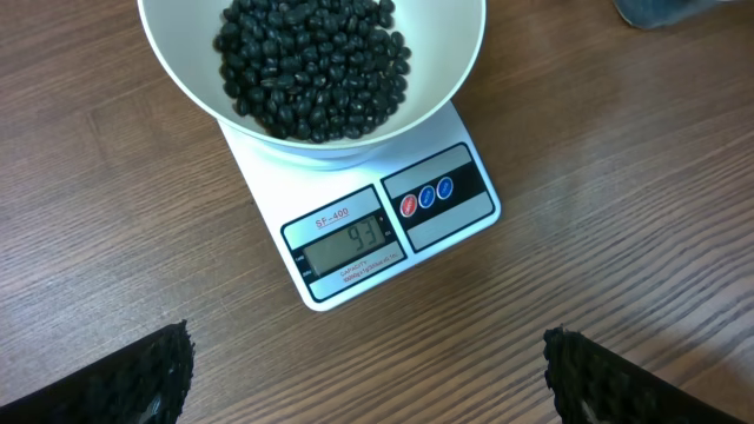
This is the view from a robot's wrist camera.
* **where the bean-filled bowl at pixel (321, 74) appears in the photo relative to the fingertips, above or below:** Above.
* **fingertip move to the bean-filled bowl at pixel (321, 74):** Left by 35 mm; up by 45 mm; forward by 178 mm.
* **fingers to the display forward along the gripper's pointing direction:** 152 mm.
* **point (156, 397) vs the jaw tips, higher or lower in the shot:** Lower.
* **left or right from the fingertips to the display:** Left.
